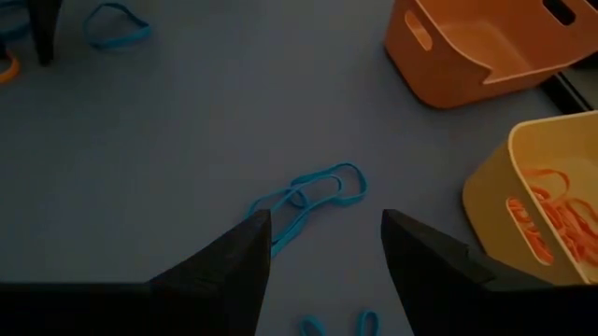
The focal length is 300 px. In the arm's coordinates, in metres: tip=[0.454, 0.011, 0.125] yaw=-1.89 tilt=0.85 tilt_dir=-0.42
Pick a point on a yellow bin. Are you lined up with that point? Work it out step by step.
Yellow bin: pixel (551, 206)
Spot straight below the gripper: (294, 275)
Offset right in the image ~ 0.241 m
Offset up in the image ~ 0.065 m
Image right, in the arm's axes = (cos(yaw), sin(yaw)) = (cos(-1.89), sin(-1.89)) = (-0.314, -0.949)
Image up, in the arm's axes = (-sin(yaw), cos(yaw)) = (0.949, -0.314)
Move = offset right * image right + offset up * image up = 0.241 * (-0.314, -0.949) + 0.065 * (0.949, -0.314) = (-0.014, -0.249) m
Target = tip + move = (0.454, 0.011) + (-0.014, -0.249) = (0.440, -0.238) m
Length of the move = sqrt((-0.014)**2 + (-0.249)**2) = 0.249 m
Lined up (within 0.02 m)? 0.249 >= 0.02, so no
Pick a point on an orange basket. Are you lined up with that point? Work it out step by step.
Orange basket: pixel (476, 49)
Spot straight below the gripper: (294, 275)
Offset right in the image ~ 0.226 m
Offset up in the image ~ 0.272 m
Image right, in the arm's axes = (cos(yaw), sin(yaw)) = (cos(-1.89), sin(-1.89)) = (-0.314, -0.949)
Image up, in the arm's axes = (-sin(yaw), cos(yaw)) = (0.949, -0.314)
Move = offset right * image right + offset up * image up = 0.226 * (-0.314, -0.949) + 0.272 * (0.949, -0.314) = (0.187, -0.300) m
Target = tip + move = (0.454, 0.011) + (0.187, -0.300) = (0.641, -0.289) m
Length of the move = sqrt(0.187**2 + (-0.300)**2) = 0.354 m
Lined up (within 0.02 m)? 0.354 >= 0.02, so no
